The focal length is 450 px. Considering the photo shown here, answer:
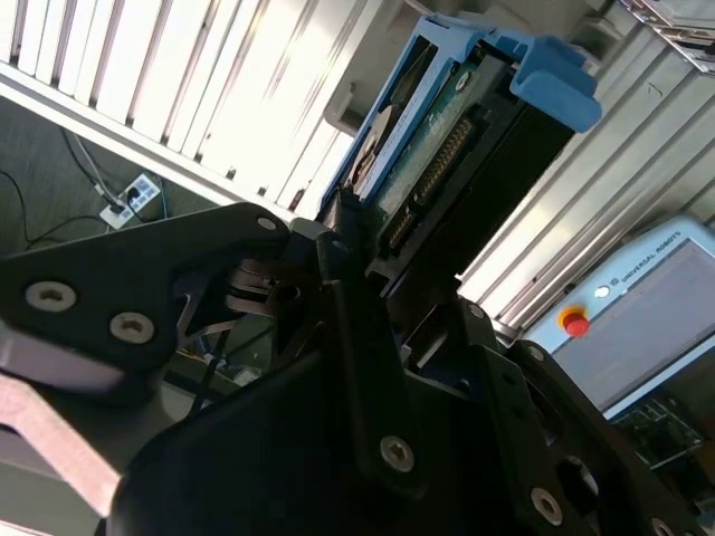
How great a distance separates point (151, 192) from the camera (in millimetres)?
1414

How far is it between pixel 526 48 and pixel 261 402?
0.10m

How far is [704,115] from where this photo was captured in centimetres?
46.6

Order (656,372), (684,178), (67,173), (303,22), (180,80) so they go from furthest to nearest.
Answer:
(67,173) → (656,372) → (684,178) → (180,80) → (303,22)

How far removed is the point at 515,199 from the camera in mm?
114

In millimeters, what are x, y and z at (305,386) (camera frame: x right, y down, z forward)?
(-9, 21, 78)

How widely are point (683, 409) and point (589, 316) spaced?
1754 millimetres

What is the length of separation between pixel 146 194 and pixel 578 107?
4.963ft

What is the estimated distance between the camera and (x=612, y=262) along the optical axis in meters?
0.52

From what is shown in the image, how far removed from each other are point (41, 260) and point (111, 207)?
61.70 inches

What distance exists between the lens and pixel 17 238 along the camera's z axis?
5.007 feet

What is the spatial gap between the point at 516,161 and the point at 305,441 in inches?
3.22

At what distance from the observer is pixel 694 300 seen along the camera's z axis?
55.3cm

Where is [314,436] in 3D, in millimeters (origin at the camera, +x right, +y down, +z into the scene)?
(-6, 27, 70)

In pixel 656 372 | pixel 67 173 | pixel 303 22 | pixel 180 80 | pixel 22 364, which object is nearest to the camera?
pixel 22 364

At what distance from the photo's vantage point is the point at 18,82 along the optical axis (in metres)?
0.46

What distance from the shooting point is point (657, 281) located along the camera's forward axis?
53.7 centimetres

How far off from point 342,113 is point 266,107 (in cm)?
8.2

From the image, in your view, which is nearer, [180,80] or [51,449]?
[51,449]

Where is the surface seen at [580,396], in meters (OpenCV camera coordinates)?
(0.055, 0.032, 0.108)

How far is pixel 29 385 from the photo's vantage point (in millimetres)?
63

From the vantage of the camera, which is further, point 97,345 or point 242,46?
point 242,46
